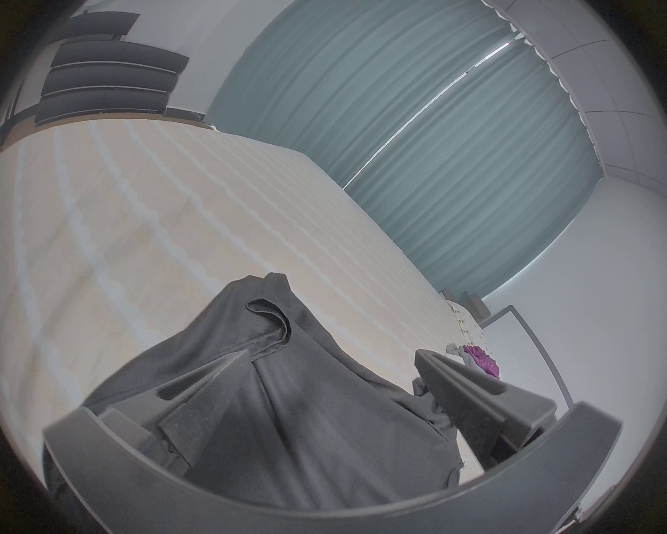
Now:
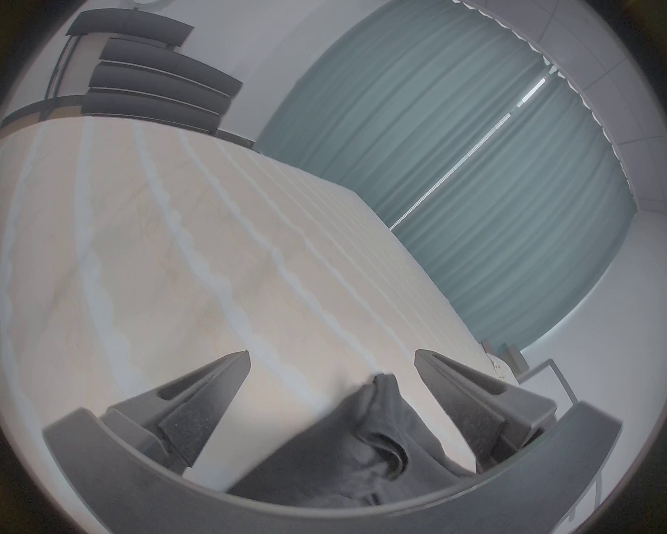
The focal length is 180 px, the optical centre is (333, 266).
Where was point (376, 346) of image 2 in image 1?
[282, 263]
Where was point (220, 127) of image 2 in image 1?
[168, 105]
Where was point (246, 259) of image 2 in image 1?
[172, 202]
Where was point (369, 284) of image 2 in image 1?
[289, 223]
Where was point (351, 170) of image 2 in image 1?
[303, 132]
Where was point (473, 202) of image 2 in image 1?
[425, 158]
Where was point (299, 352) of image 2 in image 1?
[203, 255]
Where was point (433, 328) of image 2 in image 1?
[368, 266]
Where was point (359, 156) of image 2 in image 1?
[310, 118]
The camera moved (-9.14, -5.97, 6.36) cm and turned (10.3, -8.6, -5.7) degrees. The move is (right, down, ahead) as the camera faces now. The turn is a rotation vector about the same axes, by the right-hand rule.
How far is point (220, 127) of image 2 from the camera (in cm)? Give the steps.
Same point in image 1: (168, 105)
Lens distortion: too large to triangulate
Depth ≈ 122.3 cm
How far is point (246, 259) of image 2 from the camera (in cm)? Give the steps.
Same point in image 1: (172, 202)
Lens distortion: too large to triangulate
Depth ≈ 15.8 cm
